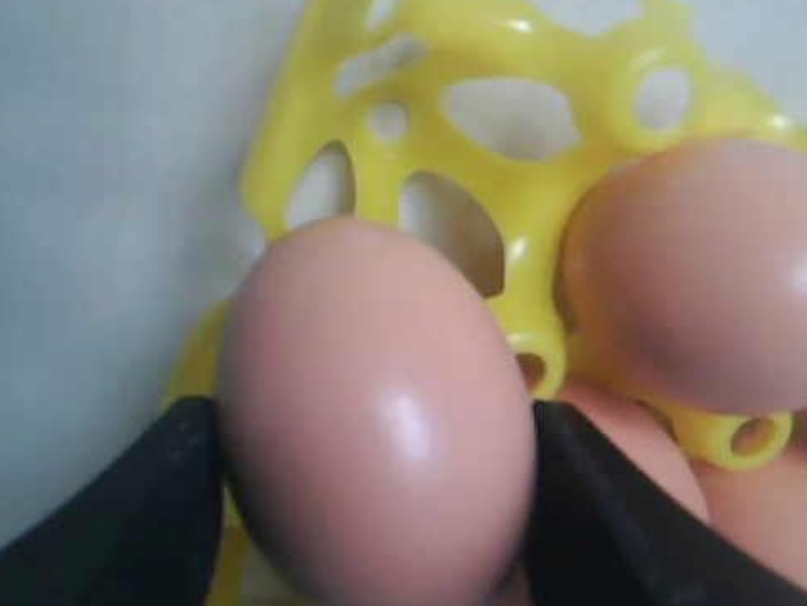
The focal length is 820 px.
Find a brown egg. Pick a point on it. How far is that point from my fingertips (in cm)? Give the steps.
Where the fingertips would meet: at (379, 457), depth ≈ 12.0 cm
Brown egg: at (375, 415), depth ≈ 9.5 cm
Forward = object depth − fingertip depth = 9.5 − 12.0 = -2.5 cm
Right of the fingertips ≈ 0.0 cm
Down from the fingertips ≈ -1.1 cm
Distance = √(forward² + right² + down²) = √((-2.5)² + 0.0² + (-1.1)²) = 2.7 cm
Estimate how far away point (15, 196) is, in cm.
15.3
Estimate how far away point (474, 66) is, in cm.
12.8
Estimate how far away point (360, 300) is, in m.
0.102
